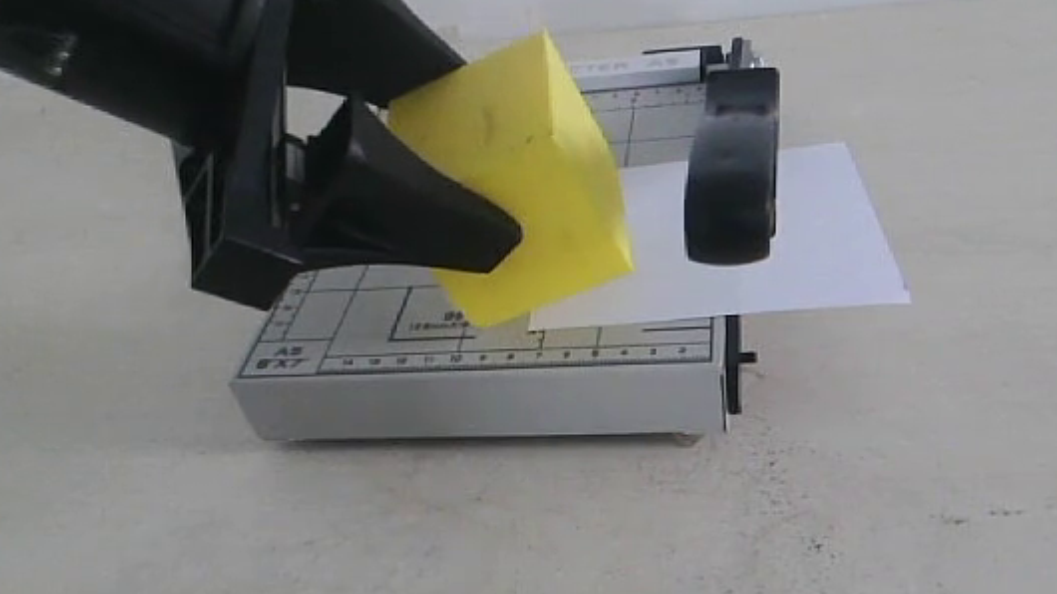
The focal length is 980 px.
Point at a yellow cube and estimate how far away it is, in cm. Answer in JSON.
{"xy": [509, 126], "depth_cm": 30.8}
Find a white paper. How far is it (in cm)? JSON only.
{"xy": [832, 260], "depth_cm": 35.2}
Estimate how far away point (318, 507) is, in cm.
35.6
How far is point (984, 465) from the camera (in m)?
0.329
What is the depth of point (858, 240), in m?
0.358
